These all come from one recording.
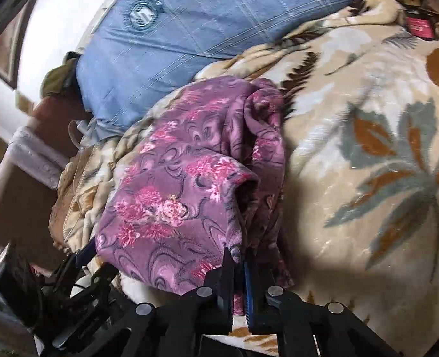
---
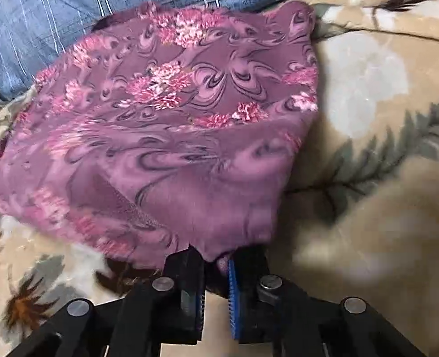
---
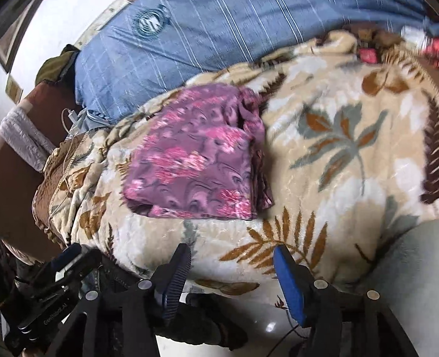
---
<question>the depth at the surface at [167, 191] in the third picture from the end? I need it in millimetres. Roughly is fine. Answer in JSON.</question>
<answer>{"estimate_mm": 155}</answer>
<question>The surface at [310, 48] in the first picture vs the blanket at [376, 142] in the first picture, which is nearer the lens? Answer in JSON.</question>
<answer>{"estimate": "blanket at [376, 142] in the first picture"}</answer>
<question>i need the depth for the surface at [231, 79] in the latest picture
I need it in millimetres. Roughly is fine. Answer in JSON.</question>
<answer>{"estimate_mm": 439}</answer>
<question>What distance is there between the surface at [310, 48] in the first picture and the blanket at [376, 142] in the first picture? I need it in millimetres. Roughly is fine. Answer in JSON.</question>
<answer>{"estimate_mm": 254}</answer>
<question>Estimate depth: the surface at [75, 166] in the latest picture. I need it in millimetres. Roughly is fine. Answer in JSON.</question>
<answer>{"estimate_mm": 525}</answer>
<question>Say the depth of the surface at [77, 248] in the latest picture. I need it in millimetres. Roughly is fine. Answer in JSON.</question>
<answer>{"estimate_mm": 197}</answer>
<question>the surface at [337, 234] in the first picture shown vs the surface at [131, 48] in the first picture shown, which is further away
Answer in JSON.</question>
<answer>{"estimate": "surface at [131, 48] in the first picture shown"}</answer>
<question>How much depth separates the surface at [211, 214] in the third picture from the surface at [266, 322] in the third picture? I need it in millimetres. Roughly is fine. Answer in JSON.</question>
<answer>{"estimate_mm": 244}</answer>
